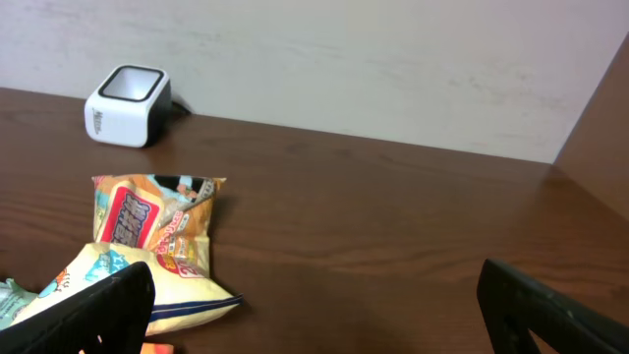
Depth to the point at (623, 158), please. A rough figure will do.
20 inches.
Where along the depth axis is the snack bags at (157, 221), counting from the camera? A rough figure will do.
11 inches.
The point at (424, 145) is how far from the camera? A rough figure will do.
24 inches.
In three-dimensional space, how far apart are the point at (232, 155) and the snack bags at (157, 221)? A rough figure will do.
8 inches.
